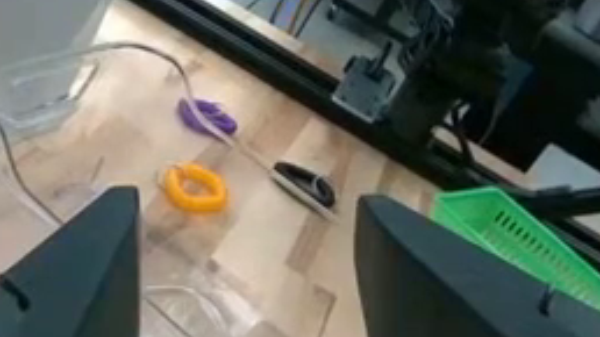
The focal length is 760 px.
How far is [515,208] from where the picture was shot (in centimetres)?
61.1

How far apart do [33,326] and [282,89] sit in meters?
0.57

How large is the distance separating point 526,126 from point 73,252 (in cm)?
72.6

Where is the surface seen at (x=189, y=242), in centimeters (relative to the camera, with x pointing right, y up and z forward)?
(-6.5, -4.2, 43.6)

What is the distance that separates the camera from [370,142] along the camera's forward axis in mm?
650

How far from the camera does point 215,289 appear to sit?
42.0 centimetres

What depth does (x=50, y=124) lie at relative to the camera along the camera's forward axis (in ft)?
1.50

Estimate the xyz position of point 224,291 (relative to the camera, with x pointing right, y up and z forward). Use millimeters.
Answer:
(-43, -67, 421)

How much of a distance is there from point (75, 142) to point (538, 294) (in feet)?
1.34

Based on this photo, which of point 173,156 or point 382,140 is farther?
point 382,140

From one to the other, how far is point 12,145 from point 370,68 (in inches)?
15.00

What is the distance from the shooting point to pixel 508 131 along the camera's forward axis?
2.526 ft

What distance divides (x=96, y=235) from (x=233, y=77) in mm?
528

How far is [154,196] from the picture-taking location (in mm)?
455

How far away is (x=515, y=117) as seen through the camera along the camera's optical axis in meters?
0.76

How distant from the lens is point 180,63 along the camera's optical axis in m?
0.58

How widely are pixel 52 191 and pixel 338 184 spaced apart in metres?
0.22

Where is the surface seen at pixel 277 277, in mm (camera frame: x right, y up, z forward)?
(-15, -63, 451)

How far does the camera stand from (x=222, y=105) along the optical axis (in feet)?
1.86

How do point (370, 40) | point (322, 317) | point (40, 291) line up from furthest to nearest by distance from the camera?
point (370, 40) > point (322, 317) > point (40, 291)

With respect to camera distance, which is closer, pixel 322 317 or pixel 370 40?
pixel 322 317

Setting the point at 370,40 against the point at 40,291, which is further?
the point at 370,40

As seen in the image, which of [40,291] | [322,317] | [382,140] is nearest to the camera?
[40,291]
